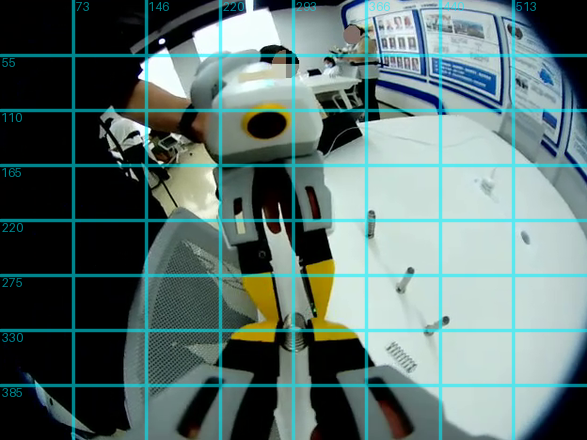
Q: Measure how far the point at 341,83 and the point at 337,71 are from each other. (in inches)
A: 26.8 in.
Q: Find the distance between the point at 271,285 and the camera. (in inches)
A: 5.0 in.
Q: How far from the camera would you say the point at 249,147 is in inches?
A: 4.7 in.
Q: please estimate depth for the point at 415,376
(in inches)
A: 6.3 in.
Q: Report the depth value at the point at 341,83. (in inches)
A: 64.1 in.
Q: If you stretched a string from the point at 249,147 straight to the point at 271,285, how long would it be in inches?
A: 3.6 in.
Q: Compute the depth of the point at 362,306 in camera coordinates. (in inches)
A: 10.0 in.
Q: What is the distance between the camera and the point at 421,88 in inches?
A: 75.5 in.
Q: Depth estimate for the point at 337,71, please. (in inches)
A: 79.6 in.
